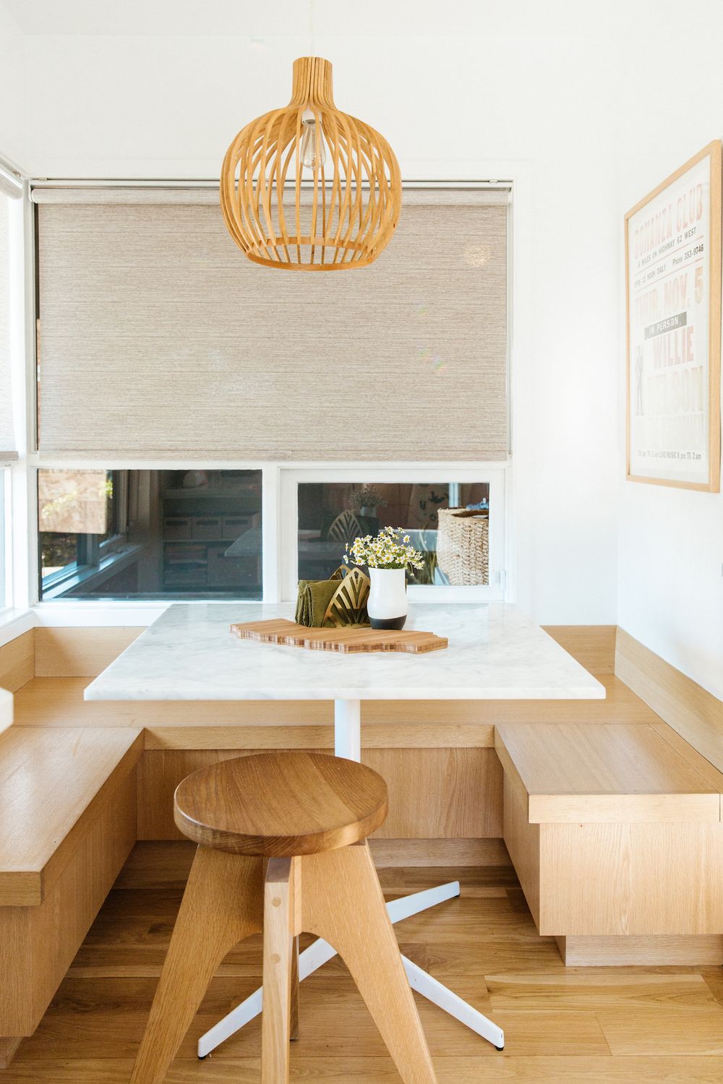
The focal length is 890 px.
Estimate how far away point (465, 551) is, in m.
3.152
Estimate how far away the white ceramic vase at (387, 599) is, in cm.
217.4
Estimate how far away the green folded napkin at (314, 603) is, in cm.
225.8
